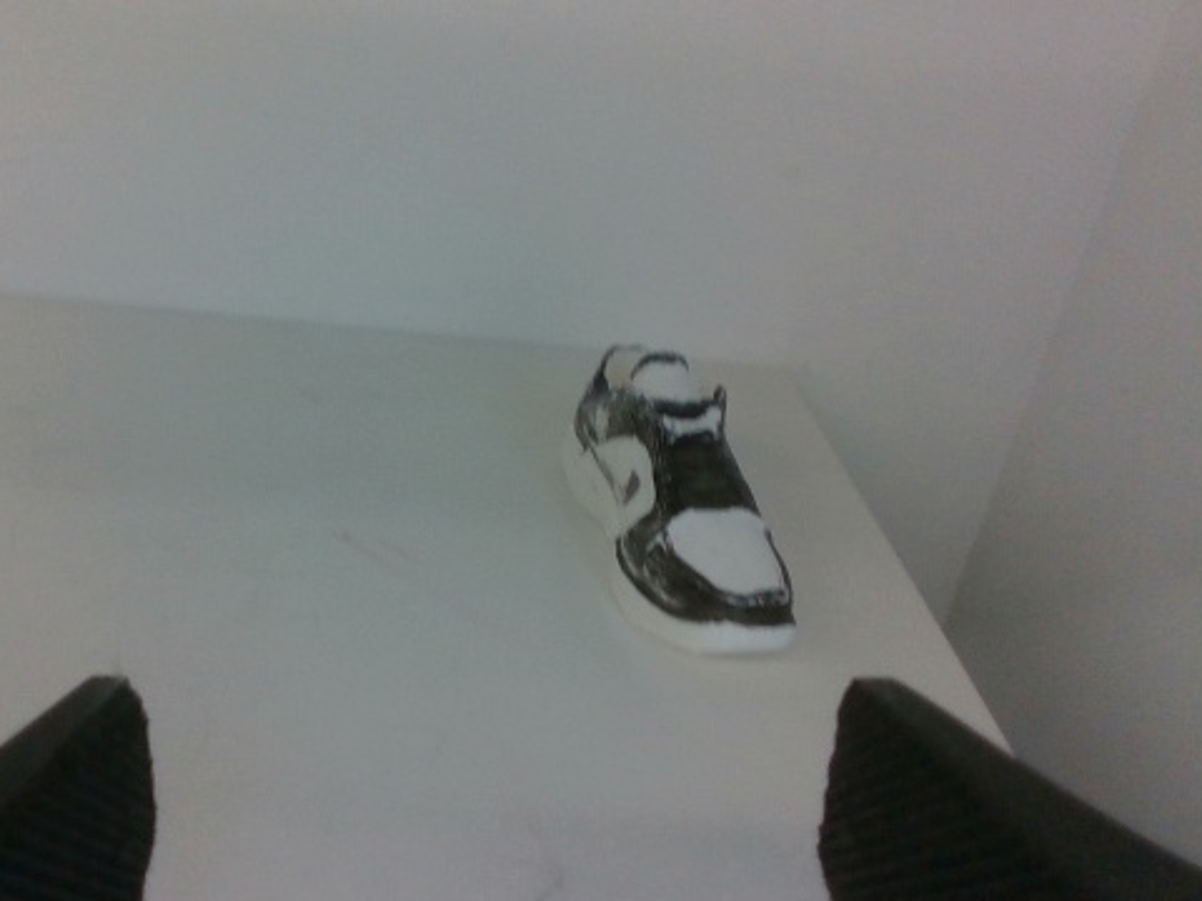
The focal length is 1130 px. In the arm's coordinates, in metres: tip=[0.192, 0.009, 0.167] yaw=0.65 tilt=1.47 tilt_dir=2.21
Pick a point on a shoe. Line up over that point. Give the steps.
Shoe: pixel (649, 464)
Going straight down, the gripper lands: below the image
Gap right in the image: about 0.081 m
Gap up in the image: about 0.294 m
Image right, in the arm's axes = (cos(yaw), sin(yaw)) = (cos(0.65), sin(0.65)) = (0.796, 0.605)
Image up, in the arm's axes = (-sin(yaw), cos(yaw)) = (-0.605, 0.796)
Move = gap right * image right + gap up * image up = 0.081 * (0.796, 0.605) + 0.294 * (-0.605, 0.796) = (-0.113, 0.283) m
New position = tip + move = (0.192, 0.009) + (-0.113, 0.283) = (0.079, 0.292) m
Length of the move = sqrt((-0.113)^2 + 0.283^2) = 0.305 m
Lined up before the move (within 0.02 m)? 0.305 >= 0.02, so no
